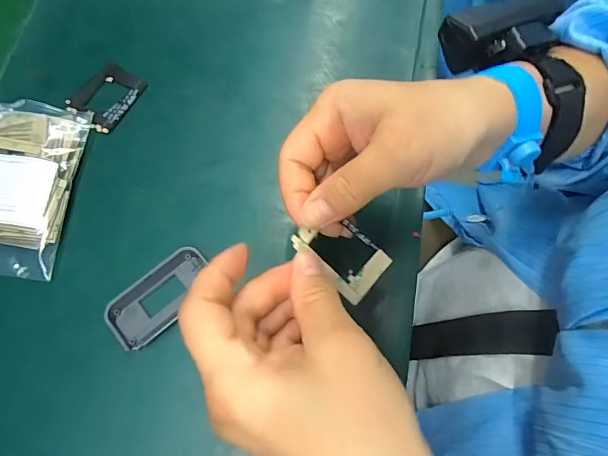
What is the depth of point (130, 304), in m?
0.290
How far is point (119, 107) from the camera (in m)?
0.347
